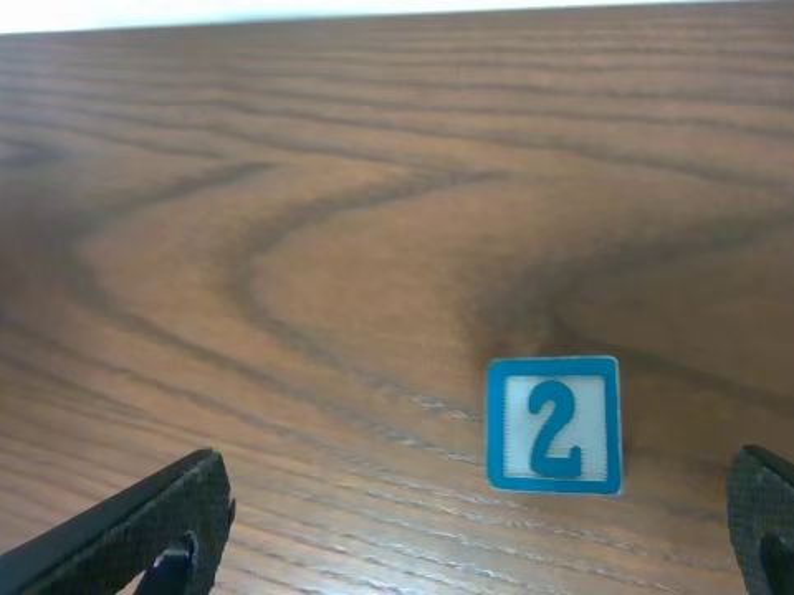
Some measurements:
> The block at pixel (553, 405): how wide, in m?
Around 0.029 m
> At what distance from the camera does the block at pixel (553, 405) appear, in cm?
Around 12.0 cm
